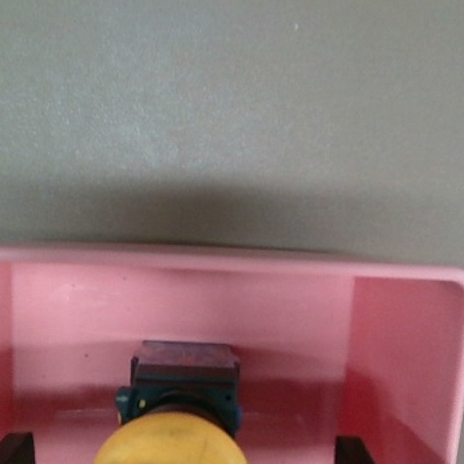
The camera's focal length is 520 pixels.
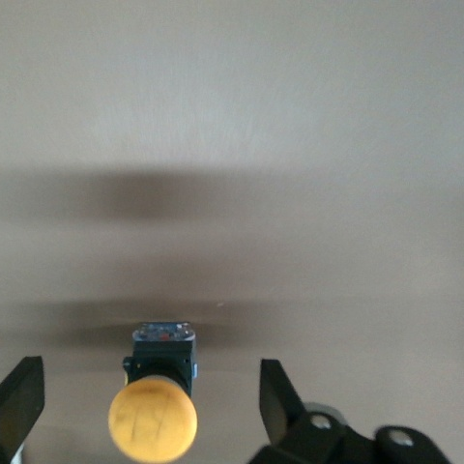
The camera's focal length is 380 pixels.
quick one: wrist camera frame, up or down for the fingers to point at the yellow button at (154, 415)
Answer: down
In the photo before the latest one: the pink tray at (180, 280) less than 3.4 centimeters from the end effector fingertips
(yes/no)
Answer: No.
